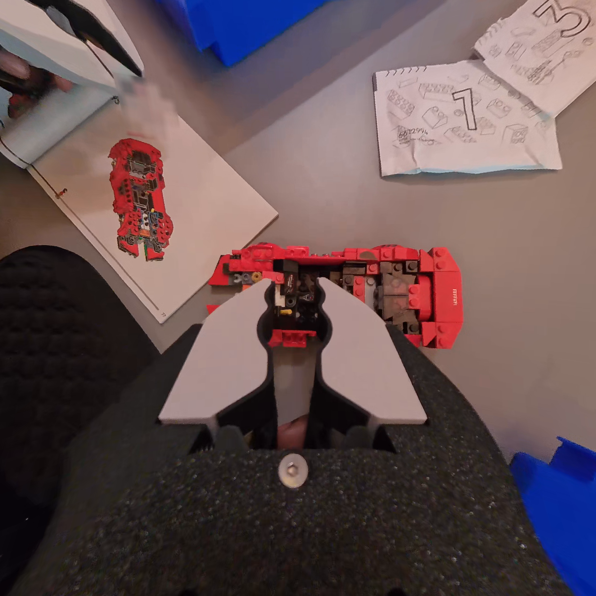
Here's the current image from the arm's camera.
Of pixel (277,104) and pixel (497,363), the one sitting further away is pixel (277,104).
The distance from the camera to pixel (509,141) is 7.6 in.
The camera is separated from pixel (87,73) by 5.9 in.
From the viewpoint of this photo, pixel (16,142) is 7.9 in away.
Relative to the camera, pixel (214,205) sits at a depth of 8.0 in.
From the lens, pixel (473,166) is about 7.5 in away.
